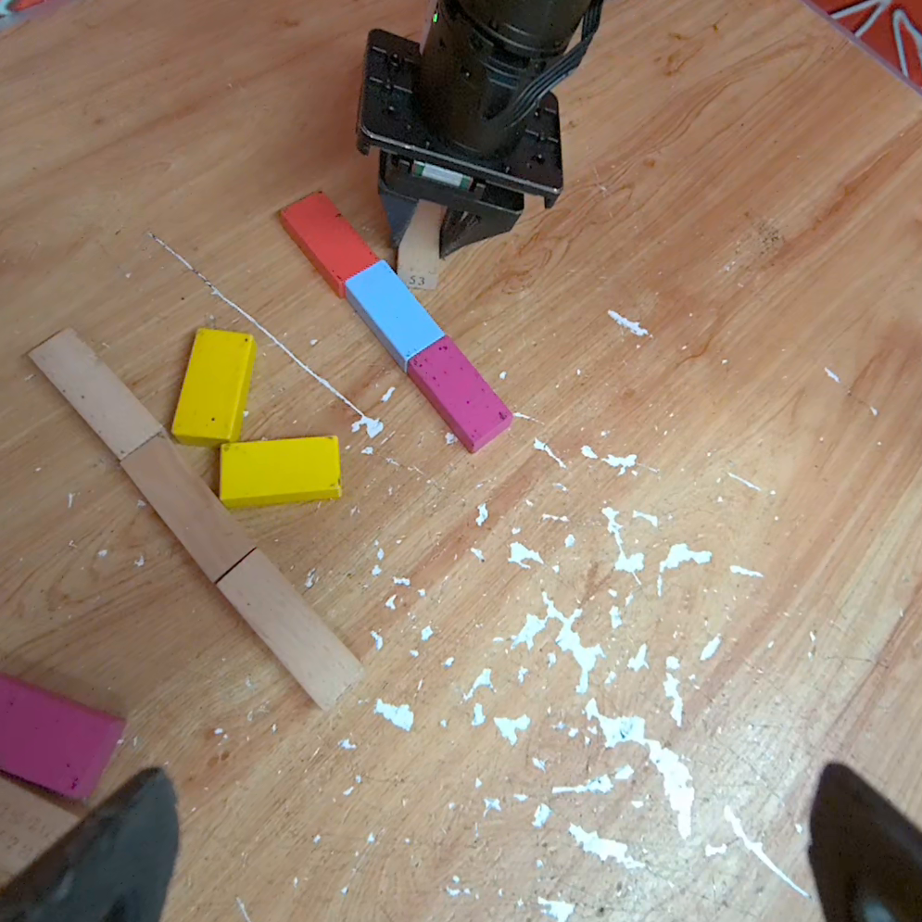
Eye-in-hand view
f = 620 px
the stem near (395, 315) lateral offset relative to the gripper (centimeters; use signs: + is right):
-5.6
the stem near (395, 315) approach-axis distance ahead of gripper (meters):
0.289
